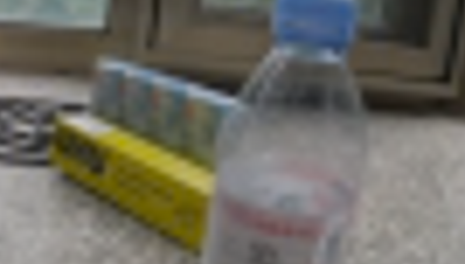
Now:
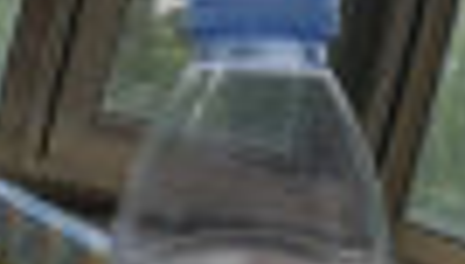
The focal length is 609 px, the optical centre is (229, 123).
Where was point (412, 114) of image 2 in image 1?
out of view
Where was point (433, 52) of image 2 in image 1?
out of view
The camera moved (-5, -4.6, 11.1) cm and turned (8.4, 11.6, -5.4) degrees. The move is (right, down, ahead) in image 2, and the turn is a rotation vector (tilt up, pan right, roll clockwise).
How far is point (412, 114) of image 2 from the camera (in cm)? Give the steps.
In image 1: out of view, so can't triangulate
Depth by eye: about 101.3 cm
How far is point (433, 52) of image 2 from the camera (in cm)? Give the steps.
In image 1: out of view, so can't triangulate
Depth by eye: about 101.4 cm
